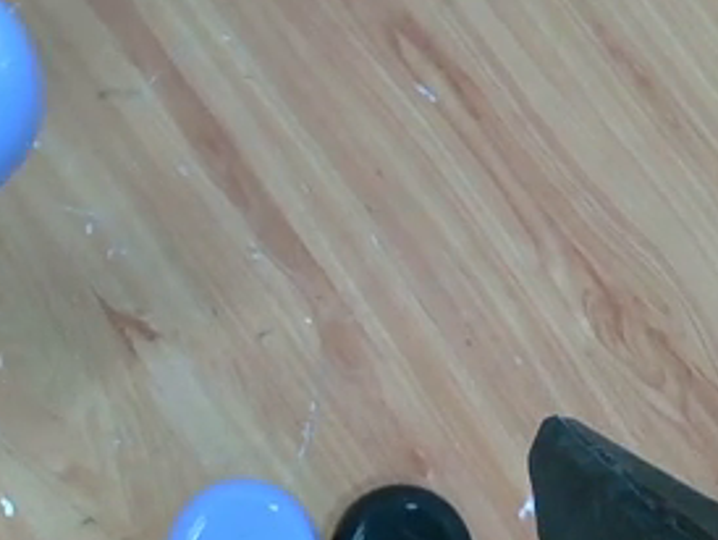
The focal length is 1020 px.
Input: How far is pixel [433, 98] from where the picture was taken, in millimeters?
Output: 405
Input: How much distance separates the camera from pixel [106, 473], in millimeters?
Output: 324
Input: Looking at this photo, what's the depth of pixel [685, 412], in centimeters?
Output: 40.3
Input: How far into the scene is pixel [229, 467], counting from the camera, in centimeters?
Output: 33.8
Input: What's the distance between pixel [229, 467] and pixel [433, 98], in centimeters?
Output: 16.5
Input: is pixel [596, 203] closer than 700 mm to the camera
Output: yes
